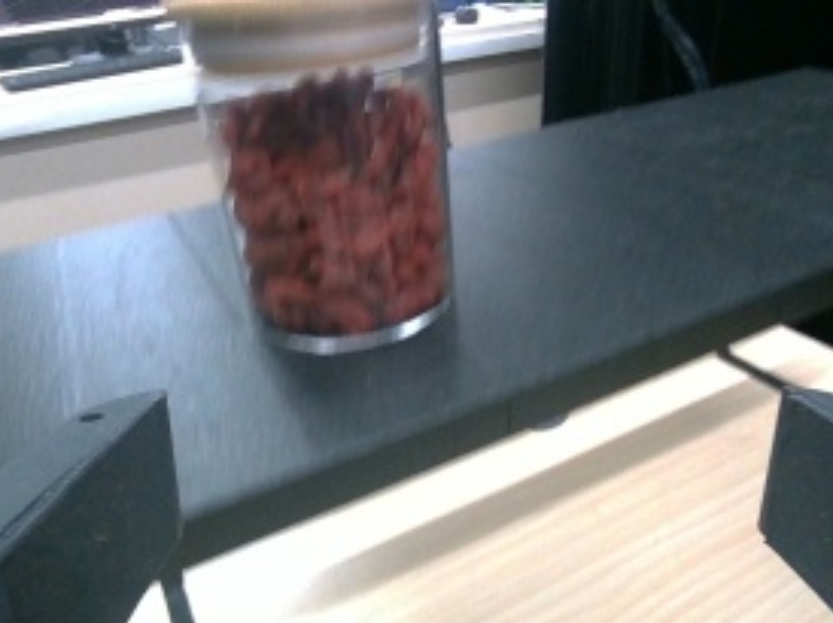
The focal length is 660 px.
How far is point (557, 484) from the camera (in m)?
0.44
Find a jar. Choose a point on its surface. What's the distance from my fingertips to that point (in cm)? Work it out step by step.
Where the fingertips would meet: at (473, 408), depth ≈ 11.4 cm
Jar: at (320, 101), depth ≈ 15.7 cm
Ahead = object depth − fingertip depth = 15.7 − 11.4 = 4.3 cm
Right of the fingertips ≈ -3.3 cm
Down from the fingertips ≈ -7.0 cm
Straight-line distance = √(ahead² + right² + down²) = √(4.3² + (-3.3)² + (-7.0)²) = 8.9 cm
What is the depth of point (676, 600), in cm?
35.8
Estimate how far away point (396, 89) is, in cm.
16.2
